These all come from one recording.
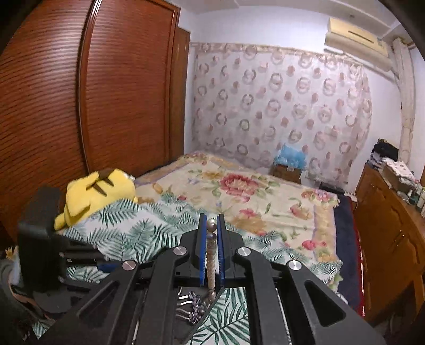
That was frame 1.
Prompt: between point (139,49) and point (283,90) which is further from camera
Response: point (283,90)

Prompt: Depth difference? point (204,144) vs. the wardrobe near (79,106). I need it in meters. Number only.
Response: 1.73

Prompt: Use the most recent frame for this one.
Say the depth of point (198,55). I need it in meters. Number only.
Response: 1.76

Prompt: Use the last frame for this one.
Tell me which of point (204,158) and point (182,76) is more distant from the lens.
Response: point (182,76)

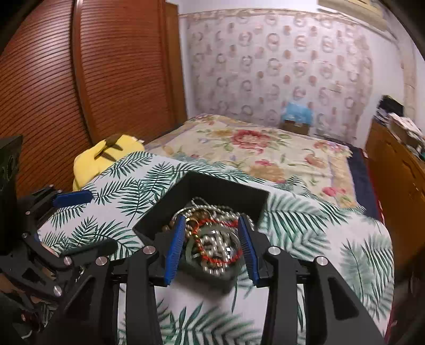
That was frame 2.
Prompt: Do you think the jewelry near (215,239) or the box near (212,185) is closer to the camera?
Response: jewelry

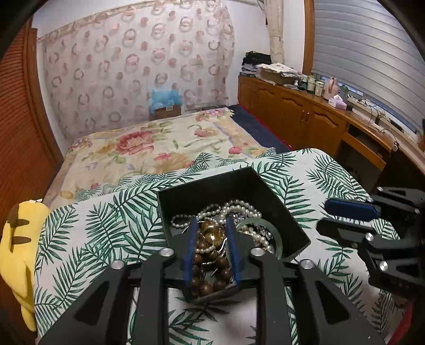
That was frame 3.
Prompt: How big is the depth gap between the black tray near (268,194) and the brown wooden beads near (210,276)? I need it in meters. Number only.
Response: 0.03

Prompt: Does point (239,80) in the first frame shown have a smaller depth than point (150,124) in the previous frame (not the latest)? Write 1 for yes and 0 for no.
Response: 0

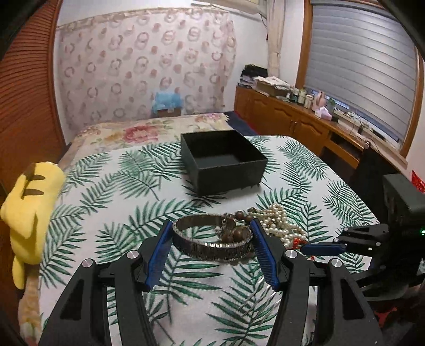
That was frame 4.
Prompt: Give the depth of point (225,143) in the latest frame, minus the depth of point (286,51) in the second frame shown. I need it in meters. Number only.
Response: -0.89

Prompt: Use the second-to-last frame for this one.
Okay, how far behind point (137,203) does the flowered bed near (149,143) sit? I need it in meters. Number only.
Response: 0.70

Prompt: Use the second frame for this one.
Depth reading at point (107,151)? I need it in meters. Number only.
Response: 0.61

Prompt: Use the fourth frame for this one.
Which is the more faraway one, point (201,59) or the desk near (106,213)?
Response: point (201,59)

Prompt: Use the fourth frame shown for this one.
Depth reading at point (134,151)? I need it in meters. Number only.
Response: 0.36

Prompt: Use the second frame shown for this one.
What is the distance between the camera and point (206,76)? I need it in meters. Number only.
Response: 1.84

